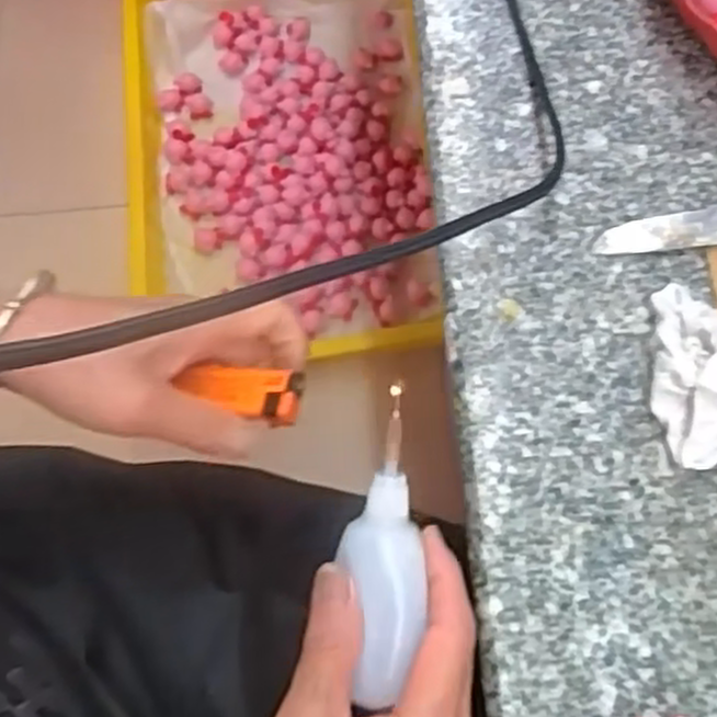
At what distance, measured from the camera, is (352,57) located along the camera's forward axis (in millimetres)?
1252

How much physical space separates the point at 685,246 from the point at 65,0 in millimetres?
1294

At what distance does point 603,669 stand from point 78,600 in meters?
0.22

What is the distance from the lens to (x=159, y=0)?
1197 mm

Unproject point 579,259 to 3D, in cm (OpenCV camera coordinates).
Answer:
(10.3, -4.6, 38.0)

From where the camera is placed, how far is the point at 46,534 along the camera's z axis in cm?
42.4

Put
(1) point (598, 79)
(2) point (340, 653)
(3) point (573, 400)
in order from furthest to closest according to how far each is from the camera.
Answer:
(1) point (598, 79) → (3) point (573, 400) → (2) point (340, 653)

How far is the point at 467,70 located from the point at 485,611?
25.0 cm

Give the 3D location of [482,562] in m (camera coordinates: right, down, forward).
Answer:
(0.052, 0.079, 0.354)

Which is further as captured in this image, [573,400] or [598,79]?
[598,79]

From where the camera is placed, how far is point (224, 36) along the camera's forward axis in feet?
4.12

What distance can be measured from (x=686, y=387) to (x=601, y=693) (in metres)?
0.12

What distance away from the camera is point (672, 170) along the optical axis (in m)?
0.39

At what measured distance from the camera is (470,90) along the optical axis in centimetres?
40.6

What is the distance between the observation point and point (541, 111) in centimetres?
39.9

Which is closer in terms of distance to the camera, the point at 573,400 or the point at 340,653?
the point at 340,653

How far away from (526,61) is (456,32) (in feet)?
0.13

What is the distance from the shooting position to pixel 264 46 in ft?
4.11

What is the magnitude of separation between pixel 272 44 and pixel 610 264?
101.1cm

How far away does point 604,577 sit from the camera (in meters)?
0.35

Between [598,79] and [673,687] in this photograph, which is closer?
[673,687]

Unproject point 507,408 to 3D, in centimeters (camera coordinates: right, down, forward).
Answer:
(6.5, 2.0, 36.7)

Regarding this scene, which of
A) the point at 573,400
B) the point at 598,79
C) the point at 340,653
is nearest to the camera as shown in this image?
the point at 340,653
